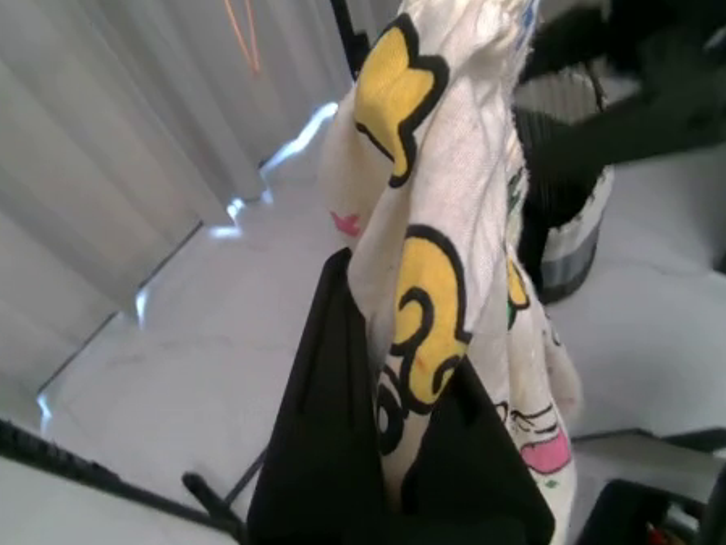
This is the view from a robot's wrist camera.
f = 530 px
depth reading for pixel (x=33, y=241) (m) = 1.27
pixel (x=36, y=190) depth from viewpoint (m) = 1.24
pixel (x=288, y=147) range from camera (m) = 1.84
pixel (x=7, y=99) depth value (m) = 1.10
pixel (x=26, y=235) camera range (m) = 1.25
